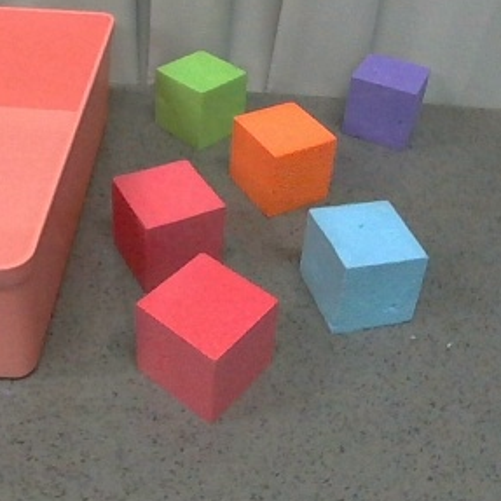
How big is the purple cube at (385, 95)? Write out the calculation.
Actual size ≈ 8.1 cm
Endpoints: (374, 142), (394, 59)
Size in the image = √((394 - 374)² + (142 - 59)²) = 85 px
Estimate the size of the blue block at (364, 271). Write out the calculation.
Actual size ≈ 8.3 cm
Endpoints: (357, 203), (370, 326)
Size in the image = √((370 - 357)² + (326 - 203)²) = 124 px
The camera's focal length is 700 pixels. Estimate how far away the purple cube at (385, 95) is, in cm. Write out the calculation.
Depth = focal length × actual size / size in the image = 700 × 8.1 / 85 = 66.7 cm
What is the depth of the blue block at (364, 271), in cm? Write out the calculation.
Depth = focal length × actual size / size in the image = 700 × 8.3 / 124 = 46.9 cm
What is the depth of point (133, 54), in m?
0.72
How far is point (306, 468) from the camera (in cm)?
38.1
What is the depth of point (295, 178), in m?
0.55
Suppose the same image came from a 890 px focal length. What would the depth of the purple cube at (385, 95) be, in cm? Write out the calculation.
Depth = focal length × actual size / size in the image = 890 × 8.1 / 85 = 84.8 cm
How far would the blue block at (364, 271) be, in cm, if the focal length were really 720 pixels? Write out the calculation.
Depth = focal length × actual size / size in the image = 720 × 8.3 / 124 = 48.2 cm
